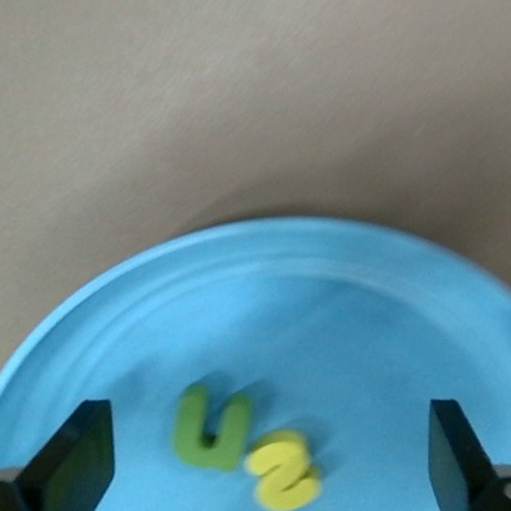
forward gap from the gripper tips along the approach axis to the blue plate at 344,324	2 centimeters
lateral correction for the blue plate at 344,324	right
